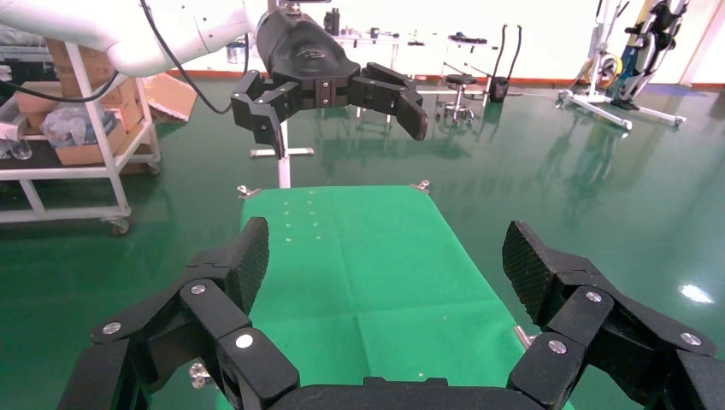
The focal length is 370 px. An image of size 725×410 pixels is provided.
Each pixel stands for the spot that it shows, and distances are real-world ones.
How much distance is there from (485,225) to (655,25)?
3.083m

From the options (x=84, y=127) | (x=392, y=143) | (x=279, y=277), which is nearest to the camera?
(x=279, y=277)

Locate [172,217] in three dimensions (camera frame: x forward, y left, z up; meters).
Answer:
(2.066, 1.072, -0.046)

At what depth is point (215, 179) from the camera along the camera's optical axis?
243.8 centimetres

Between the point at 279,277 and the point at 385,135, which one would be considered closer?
the point at 279,277

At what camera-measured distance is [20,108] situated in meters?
1.814

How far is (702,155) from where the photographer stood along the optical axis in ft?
10.353

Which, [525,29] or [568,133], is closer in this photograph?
[568,133]

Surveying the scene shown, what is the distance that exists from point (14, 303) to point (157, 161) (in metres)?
1.159

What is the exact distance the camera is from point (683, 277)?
1.925 meters

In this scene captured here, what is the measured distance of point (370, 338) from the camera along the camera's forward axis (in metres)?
0.740

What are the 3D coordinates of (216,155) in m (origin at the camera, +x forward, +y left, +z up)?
(2.747, 1.095, 0.400)

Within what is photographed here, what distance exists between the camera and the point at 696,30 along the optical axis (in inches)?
184.46

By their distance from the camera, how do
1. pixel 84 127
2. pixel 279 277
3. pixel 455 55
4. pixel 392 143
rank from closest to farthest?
pixel 279 277 < pixel 84 127 < pixel 392 143 < pixel 455 55

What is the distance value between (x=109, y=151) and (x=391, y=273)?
4.897 ft

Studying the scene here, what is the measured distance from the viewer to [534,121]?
12.393 feet

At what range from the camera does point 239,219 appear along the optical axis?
6.814ft

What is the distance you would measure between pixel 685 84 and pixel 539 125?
2991mm

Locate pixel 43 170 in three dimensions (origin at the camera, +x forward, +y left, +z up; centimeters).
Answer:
(166.6, 145.3, 17.5)

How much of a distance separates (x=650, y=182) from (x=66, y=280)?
366.4 centimetres

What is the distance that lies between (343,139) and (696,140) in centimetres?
325.6

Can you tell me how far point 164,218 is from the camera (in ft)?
6.767
